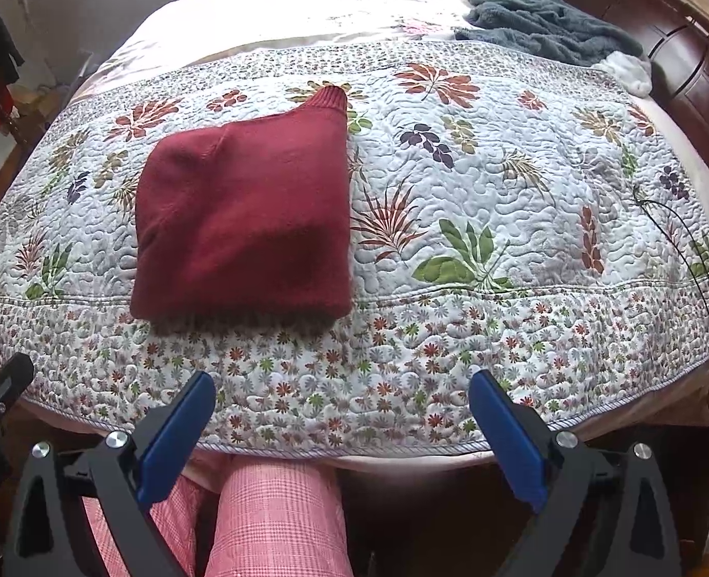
Prompt: Depth of the surface at column 317, row 557 from the viewer, in cm? Roughly is fine. Reply in plain English.
Response: Roughly 20 cm.

Prompt: What's the depth to the dark red sweater at column 244, row 219, in cm? Roughly is fine. Reply in plain English.
Response: I'd say 30 cm.

Prompt: How far does the camera sit from the surface at column 184, row 301, in cm? Roughly is fine. Reply in plain English.
Response: I'd estimate 28 cm.

Prompt: How far are the floral quilt at column 496, row 208 and the dark red sweater at column 244, row 219 from each other, in cm? Roughly is fine. Reply in plain English.
Response: Straight line: 31 cm.

Prompt: How much distance separates the camera from the floral quilt at column 496, row 208, in cm? Roughly is fine. Reply in plain English.
Response: I'd say 38 cm.

